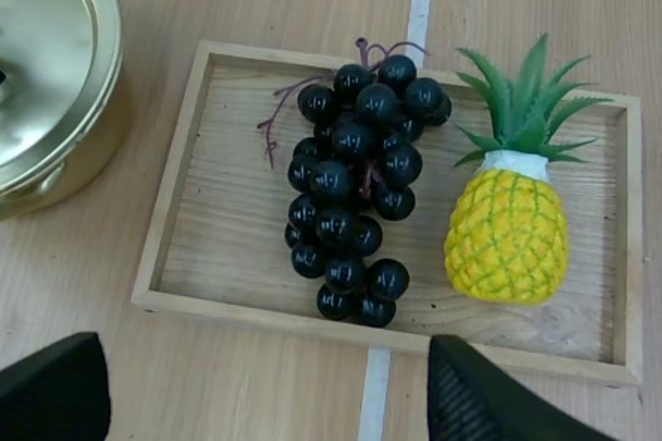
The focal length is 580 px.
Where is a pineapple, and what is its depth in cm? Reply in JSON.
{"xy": [505, 242], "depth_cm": 26.6}
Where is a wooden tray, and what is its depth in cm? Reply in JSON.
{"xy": [214, 263], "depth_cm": 32.5}
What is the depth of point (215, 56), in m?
0.350
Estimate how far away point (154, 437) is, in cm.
30.6
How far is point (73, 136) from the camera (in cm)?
28.1
